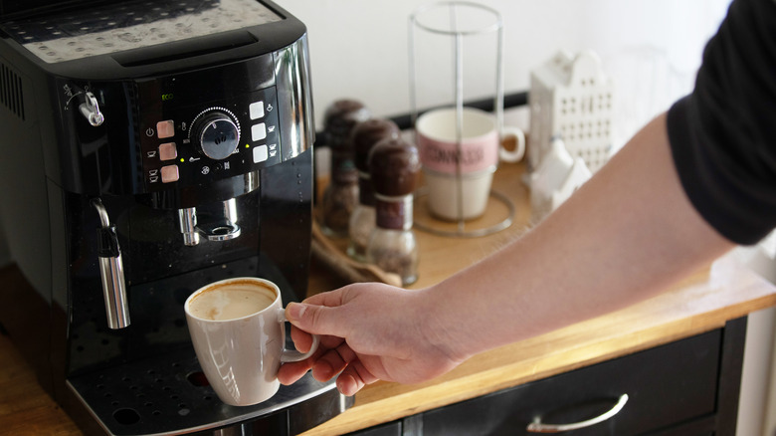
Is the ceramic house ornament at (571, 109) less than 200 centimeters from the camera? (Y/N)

Y

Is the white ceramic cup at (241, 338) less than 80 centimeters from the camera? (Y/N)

N

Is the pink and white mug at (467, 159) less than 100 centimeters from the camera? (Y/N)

N

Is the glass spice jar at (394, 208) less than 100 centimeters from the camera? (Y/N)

N

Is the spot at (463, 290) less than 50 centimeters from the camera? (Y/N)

N

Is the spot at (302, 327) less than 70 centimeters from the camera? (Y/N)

N

